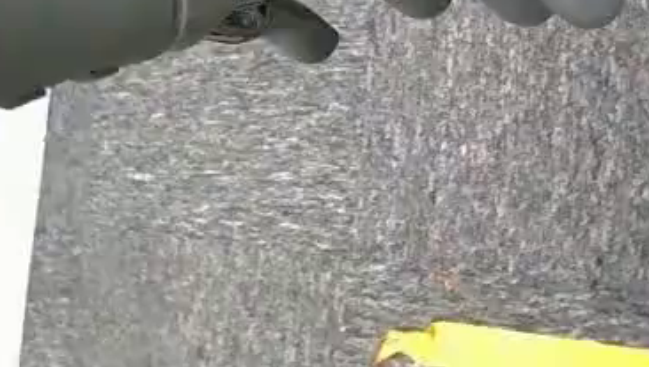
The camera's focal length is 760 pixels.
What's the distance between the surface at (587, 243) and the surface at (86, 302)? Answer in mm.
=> 765mm
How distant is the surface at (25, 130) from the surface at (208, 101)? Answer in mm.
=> 397mm
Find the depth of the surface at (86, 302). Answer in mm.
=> 1137mm
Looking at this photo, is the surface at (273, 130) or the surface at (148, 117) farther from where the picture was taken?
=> the surface at (148, 117)
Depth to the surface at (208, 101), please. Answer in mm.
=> 994mm
